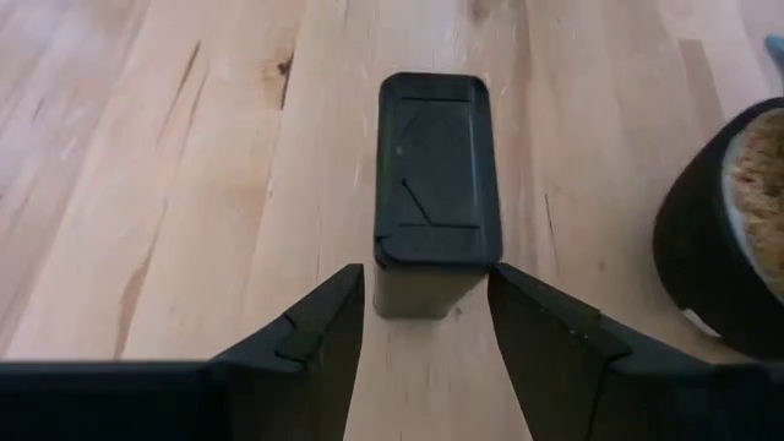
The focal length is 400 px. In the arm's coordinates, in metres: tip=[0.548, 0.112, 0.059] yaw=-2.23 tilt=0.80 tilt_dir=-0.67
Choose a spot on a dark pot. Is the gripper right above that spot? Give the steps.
Dark pot: at (730, 234)
Spot straight below the gripper: (428, 285)
Offset right in the picture ≈ 0.093 m
Offset up in the picture ≈ 0.017 m
Picture right, in the arm's axes = (cos(yaw), sin(yaw)) = (cos(-2.23), sin(-2.23)) = (-0.612, -0.790)
Picture up, in the arm's axes = (-sin(yaw), cos(yaw)) = (0.790, -0.612)
Move = offset right × picture right + offset up × picture up = 0.093 × (-0.612, -0.790) + 0.017 × (0.790, -0.612) = (-0.043, -0.084) m
Target = tip + move = (0.548, 0.112) + (-0.043, -0.084) = (0.505, 0.028) m
Length of the move = √((-0.043)² + (-0.084)²) = 0.094 m
Lined up (within 0.02 m)? 0.094 ≥ 0.02, so no
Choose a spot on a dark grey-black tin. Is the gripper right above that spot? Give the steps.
Dark grey-black tin: at (436, 172)
Spot straight below the gripper: (428, 285)
Offset right in the picture ≈ 0.000 m
Offset up in the picture ≈ 0.021 m
Picture right, in the arm's axes = (cos(yaw), sin(yaw)) = (cos(-2.23), sin(-2.23)) = (-0.612, -0.790)
Picture up, in the arm's axes = (-sin(yaw), cos(yaw)) = (0.790, -0.612)
Move = offset right × picture right + offset up × picture up = 0.000 × (-0.612, -0.790) + 0.021 × (0.790, -0.612) = (0.017, -0.013) m
Target = tip + move = (0.548, 0.112) + (0.017, -0.013) = (0.565, 0.099) m
Length of the move = √(0.017² + (-0.013)²) = 0.021 m
Lined up (within 0.02 m)? 0.021 ≥ 0.02, so no
